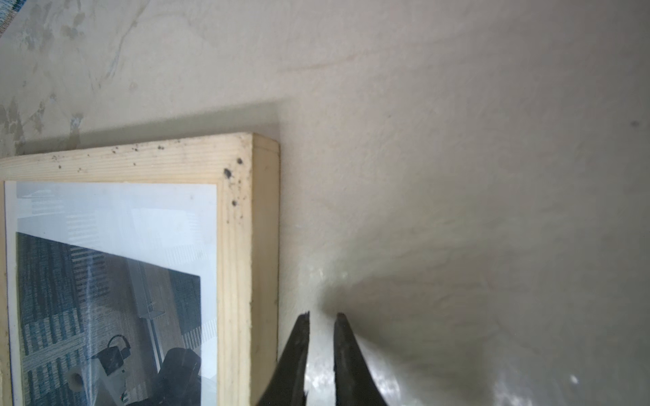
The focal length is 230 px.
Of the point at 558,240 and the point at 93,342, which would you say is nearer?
the point at 558,240

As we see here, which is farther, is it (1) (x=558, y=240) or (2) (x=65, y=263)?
(2) (x=65, y=263)

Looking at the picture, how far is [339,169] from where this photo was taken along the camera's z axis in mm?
100

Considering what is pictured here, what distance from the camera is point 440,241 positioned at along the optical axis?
3.35 inches

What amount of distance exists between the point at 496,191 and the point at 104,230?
22.5 centimetres

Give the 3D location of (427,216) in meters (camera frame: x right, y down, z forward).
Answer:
(0.040, 0.006, 0.087)

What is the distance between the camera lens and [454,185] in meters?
0.08

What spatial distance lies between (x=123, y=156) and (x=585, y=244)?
0.20 metres

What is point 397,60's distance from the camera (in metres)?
0.09

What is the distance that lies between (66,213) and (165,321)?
0.12 meters

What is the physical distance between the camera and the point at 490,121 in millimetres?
78

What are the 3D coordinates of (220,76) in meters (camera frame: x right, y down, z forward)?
(-0.056, -0.064, 0.126)

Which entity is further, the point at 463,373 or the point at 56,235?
the point at 56,235

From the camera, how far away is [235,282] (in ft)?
0.33

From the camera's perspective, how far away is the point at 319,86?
0.10 meters

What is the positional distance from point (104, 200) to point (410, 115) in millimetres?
191

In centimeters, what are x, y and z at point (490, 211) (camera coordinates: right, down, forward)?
(5.8, 0.4, 7.9)

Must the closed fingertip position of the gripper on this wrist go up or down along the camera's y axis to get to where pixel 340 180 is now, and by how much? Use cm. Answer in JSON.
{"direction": "up", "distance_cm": 5.8}

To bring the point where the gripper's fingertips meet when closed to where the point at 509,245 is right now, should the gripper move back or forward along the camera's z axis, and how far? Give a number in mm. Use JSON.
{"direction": "back", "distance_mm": 17}

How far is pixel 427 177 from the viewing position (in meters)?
0.09

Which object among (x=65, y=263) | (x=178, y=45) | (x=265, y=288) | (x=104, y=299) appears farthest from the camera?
(x=65, y=263)

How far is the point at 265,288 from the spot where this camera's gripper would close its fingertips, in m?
0.03

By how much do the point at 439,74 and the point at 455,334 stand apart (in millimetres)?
89

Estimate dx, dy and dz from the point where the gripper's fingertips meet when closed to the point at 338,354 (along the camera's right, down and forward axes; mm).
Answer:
(6, -3, -20)

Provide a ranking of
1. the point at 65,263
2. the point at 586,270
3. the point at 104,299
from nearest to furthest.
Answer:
the point at 586,270
the point at 104,299
the point at 65,263

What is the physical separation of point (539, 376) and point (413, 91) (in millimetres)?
100

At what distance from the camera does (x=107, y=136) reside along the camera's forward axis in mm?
172
